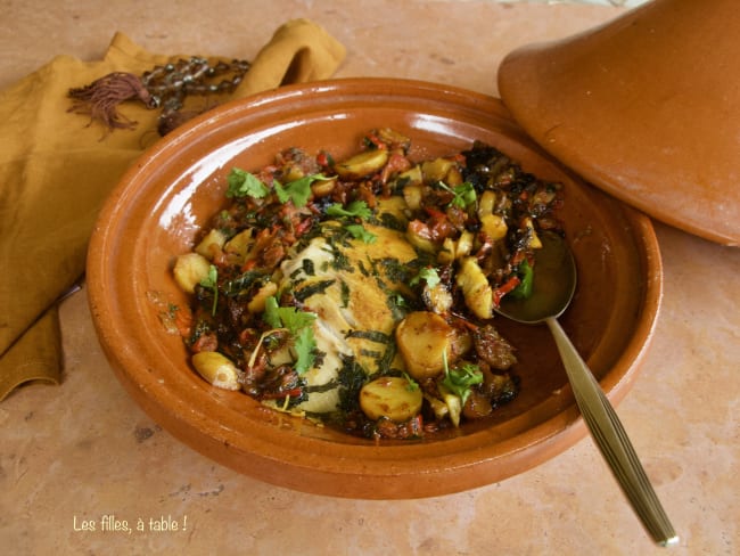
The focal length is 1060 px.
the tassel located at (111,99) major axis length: 2.5 inches
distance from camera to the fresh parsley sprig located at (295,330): 22.3 inches
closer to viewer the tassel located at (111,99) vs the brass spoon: the brass spoon
